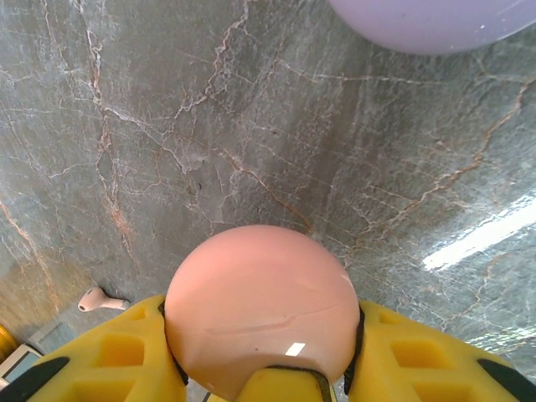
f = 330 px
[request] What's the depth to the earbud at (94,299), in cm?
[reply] 20.9 cm
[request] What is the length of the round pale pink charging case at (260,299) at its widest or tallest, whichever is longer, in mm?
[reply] 45 mm
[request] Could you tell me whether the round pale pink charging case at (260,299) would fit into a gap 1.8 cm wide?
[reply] no
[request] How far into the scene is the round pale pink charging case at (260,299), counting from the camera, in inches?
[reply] 2.8 in
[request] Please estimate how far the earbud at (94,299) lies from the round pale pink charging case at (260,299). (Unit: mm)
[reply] 183 mm
